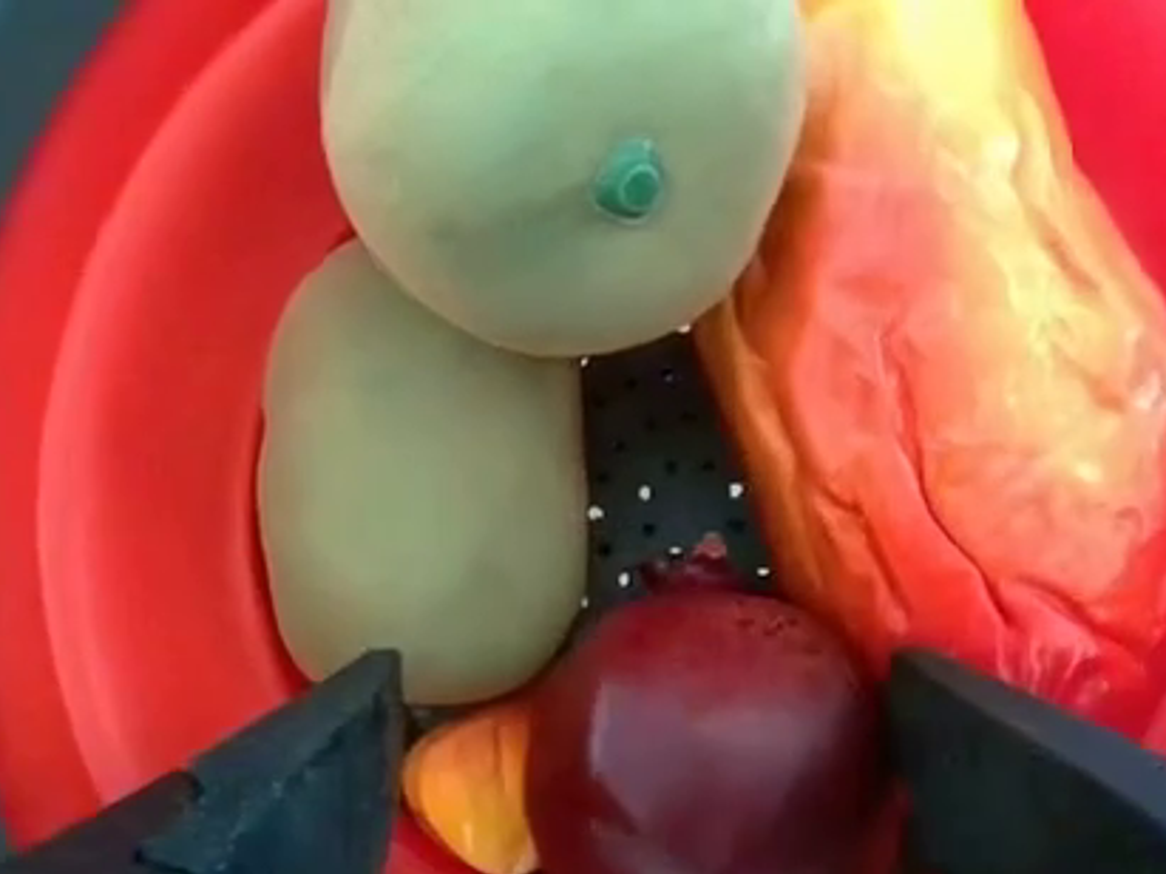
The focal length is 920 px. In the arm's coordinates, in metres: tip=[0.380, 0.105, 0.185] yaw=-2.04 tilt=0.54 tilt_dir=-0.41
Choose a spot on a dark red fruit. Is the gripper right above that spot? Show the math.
Dark red fruit: pixel (707, 767)
Going straight down, the gripper lands at: (642, 681)
Offset right in the image ≈ 0.006 m
Offset up in the image ≈ -0.009 m
Image right, in the arm's axes = (cos(yaw), sin(yaw)) = (cos(-2.04), sin(-2.04)) = (-0.452, -0.892)
Image up, in the arm's axes = (-sin(yaw), cos(yaw)) = (0.892, -0.452)
Move = offset right · image right + offset up · image up = 0.006 · (-0.452, -0.892) + (-0.009) · (0.892, -0.452) = (-0.011, -0.001) m
Goal = tip + move = (0.380, 0.105) + (-0.011, -0.001) = (0.369, 0.104) m
Length of the move = √((-0.011)² + (-0.001)²) = 0.011 m
Lined up (within 0.02 m)? 0.011 < 0.02, so yes
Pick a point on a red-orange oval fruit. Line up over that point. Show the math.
Red-orange oval fruit: pixel (963, 398)
Going straight down, the gripper lands at: (642, 681)
Offset right in the image ≈ 0.036 m
Offset up in the image ≈ 0.032 m
Image right, in the arm's axes = (cos(yaw), sin(yaw)) = (cos(-2.04), sin(-2.04)) = (-0.452, -0.892)
Image up, in the arm's axes = (-sin(yaw), cos(yaw)) = (0.892, -0.452)
Move = offset right · image right + offset up · image up = 0.036 · (-0.452, -0.892) + 0.032 · (0.892, -0.452) = (0.012, -0.047) m
Goal = tip + move = (0.380, 0.105) + (0.012, -0.047) = (0.392, 0.058) m
Length of the move = √(0.012² + (-0.047)²) = 0.049 m
Already lined up (within 0.02 m)? 0.049 ≥ 0.02, so no
